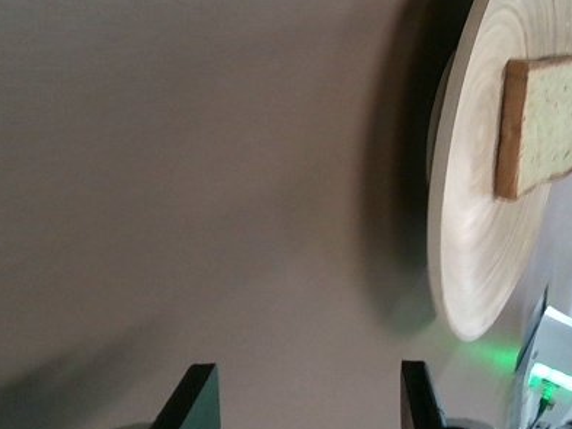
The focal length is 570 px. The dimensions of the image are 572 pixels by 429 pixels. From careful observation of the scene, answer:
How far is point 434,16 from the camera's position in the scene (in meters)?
0.323

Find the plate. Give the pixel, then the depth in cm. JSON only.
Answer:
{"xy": [482, 245], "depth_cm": 41.5}

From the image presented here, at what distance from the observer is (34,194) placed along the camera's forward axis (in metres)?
0.151

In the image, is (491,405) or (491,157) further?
(491,405)

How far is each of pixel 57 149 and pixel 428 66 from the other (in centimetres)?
24.4

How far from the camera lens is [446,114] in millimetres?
270

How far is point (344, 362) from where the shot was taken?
1.081ft

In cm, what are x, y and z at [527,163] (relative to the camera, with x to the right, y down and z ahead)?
(18.0, -3.8, 40.1)

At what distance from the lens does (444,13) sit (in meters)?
0.334

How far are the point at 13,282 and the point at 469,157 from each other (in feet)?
0.919

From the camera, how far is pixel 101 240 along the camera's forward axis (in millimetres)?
171

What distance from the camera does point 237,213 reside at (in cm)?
21.8

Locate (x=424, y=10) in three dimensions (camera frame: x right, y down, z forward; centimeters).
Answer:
(7.9, -11.7, 31.0)

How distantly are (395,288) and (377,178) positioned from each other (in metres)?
0.093

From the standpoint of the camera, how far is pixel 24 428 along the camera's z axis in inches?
6.54

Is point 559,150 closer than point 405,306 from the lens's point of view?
No

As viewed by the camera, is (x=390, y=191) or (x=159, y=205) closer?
(x=159, y=205)

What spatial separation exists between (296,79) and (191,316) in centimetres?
10.1
